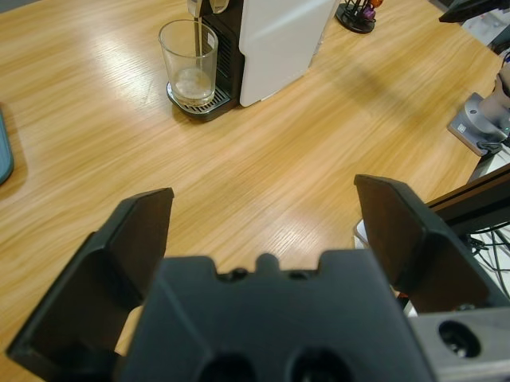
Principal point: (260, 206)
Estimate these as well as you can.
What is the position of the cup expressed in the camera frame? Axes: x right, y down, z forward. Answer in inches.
(-3.9, -9.0, 12.8)

